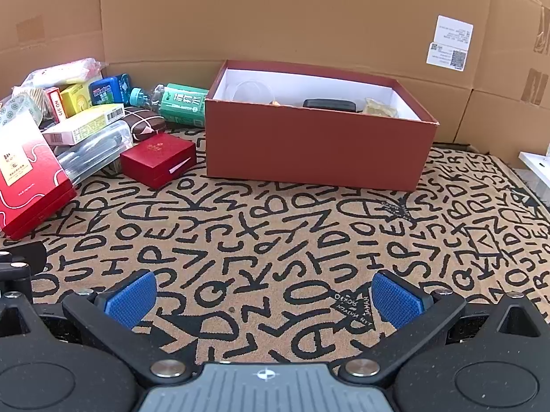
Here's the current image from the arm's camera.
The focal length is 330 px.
### To pick up the dark red box at (164, 156), how wide is it across?
[1] 97 millimeters
[2] 149 millimeters
1

### So how far away from us is the dark red box at (164, 156) in this picture?
[1] 408 millimeters
[2] 598 millimeters
1

